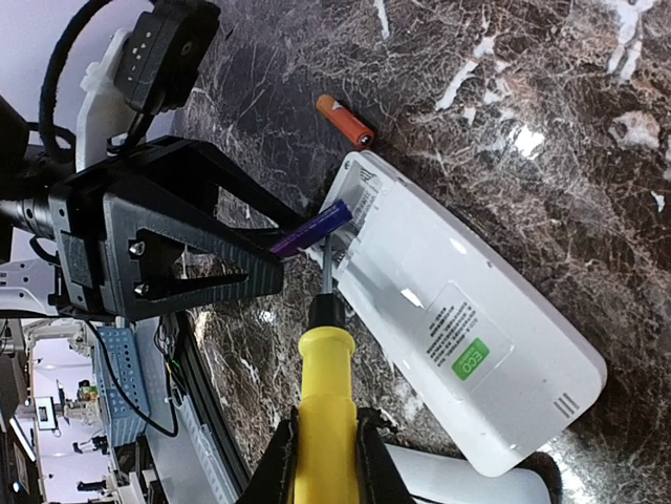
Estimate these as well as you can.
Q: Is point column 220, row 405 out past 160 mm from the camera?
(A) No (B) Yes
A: (B) Yes
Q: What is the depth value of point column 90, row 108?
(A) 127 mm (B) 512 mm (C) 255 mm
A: (A) 127 mm
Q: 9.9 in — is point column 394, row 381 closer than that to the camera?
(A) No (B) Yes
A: (B) Yes
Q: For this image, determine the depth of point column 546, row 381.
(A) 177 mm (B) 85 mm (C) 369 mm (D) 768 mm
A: (B) 85 mm
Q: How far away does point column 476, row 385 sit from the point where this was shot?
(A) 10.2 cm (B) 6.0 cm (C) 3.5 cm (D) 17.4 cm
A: (A) 10.2 cm
